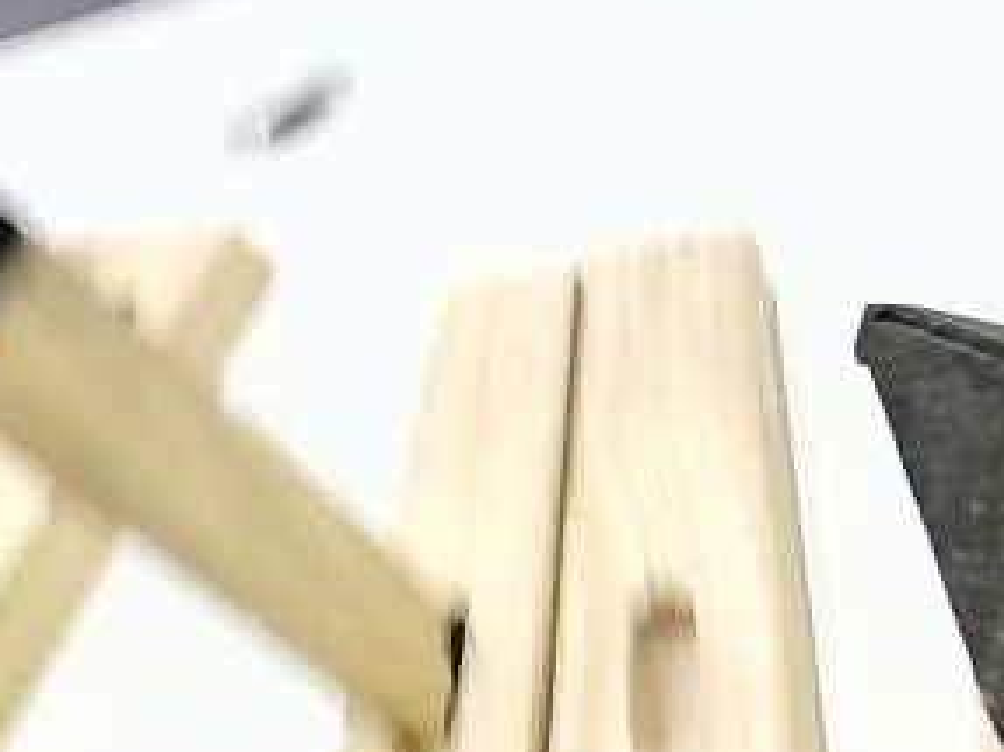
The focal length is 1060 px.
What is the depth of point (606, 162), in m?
0.30
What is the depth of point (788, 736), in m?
0.16
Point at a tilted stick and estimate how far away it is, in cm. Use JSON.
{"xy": [173, 466], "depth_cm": 14.2}
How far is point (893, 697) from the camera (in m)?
0.16
